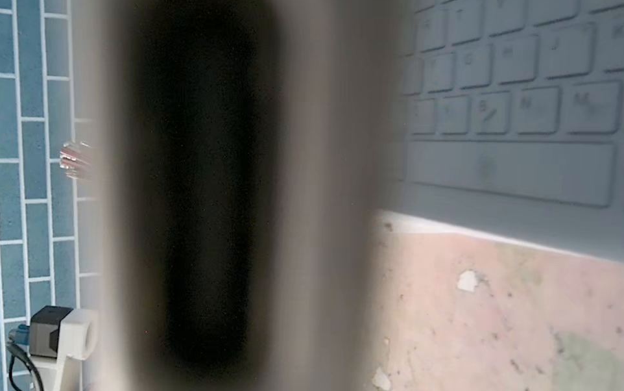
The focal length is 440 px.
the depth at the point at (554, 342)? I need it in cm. 20.4 centimetres
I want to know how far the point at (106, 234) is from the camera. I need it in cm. 8.0 centimetres
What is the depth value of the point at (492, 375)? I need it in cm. 22.7 centimetres
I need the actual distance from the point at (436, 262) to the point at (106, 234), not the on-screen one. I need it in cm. 20.2 centimetres
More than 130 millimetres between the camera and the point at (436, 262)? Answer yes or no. yes
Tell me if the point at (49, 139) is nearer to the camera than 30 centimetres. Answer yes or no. no
